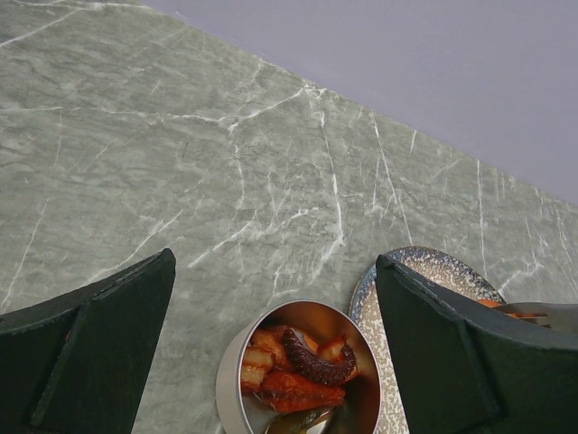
On which side should I place a label so it stays clear of the plate at pixel 434,264, right or left?
=> Left.
To push the plate at pixel 434,264 out of the shot without it ever being centred, should the camera turn right or left?
=> Left.
